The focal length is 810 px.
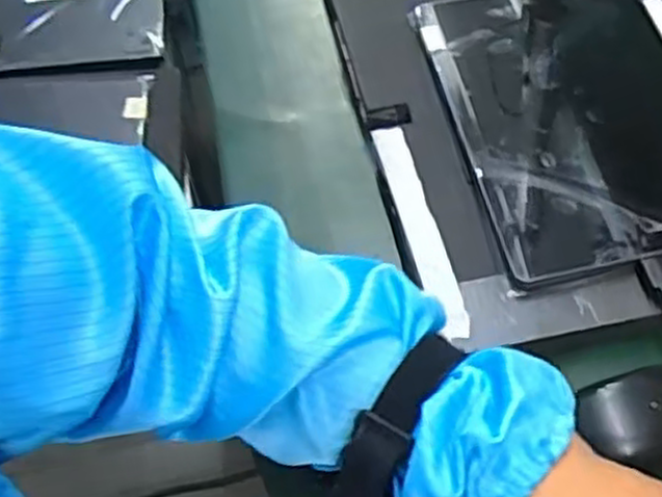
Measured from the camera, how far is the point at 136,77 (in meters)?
0.780

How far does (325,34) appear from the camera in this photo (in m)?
0.682

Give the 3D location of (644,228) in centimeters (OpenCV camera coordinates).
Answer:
(19.6, -1.3, 48.7)

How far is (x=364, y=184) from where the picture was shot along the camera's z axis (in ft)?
1.867

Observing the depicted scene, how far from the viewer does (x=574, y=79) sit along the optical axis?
55.9 cm

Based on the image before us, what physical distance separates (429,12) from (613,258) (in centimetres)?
24.2

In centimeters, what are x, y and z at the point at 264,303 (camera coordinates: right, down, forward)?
(-2.7, 2.5, 35.9)

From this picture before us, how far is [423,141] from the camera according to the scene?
1.837 feet

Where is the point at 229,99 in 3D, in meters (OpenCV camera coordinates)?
(-0.069, -0.104, 0.619)

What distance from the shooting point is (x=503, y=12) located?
0.604 meters

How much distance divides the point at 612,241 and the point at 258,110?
10.74 inches

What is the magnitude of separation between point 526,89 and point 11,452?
15.37 inches

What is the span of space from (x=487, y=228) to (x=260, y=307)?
19.8cm

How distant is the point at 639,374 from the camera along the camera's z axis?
438 millimetres

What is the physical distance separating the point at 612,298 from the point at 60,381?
31.3cm

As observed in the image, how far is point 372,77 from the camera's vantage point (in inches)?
23.63

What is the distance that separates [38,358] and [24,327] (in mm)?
13

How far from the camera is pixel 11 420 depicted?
1.030 feet
